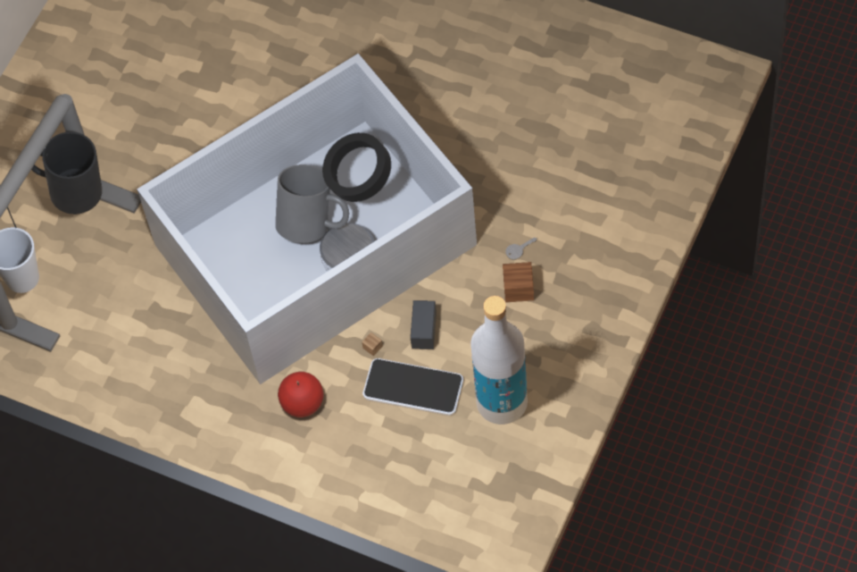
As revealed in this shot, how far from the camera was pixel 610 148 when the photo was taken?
3.767 m

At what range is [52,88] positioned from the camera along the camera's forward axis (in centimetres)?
388.5

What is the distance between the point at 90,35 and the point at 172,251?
0.503 m

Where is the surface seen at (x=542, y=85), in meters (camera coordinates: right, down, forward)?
(0.181, -0.319, 3.832)

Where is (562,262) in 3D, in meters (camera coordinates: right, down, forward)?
(0.205, -0.036, 3.675)

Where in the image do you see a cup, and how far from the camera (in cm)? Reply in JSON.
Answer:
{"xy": [18, 260], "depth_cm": 363.1}

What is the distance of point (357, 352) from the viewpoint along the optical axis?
362.2 cm

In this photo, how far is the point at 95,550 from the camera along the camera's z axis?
11.453ft

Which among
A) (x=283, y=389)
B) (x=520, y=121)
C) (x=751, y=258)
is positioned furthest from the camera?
(x=751, y=258)

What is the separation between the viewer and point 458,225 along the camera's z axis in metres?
3.613

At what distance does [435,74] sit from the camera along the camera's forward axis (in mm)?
3854

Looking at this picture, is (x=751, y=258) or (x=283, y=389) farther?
(x=751, y=258)

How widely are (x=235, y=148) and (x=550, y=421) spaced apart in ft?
2.071

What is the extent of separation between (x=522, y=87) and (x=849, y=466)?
961 millimetres

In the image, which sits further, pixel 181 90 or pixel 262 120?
pixel 181 90

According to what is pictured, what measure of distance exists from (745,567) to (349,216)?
0.996 metres

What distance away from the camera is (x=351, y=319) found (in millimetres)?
3629

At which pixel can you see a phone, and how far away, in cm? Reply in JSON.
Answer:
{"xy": [413, 386], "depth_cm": 358.0}

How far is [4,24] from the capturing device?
12.643ft
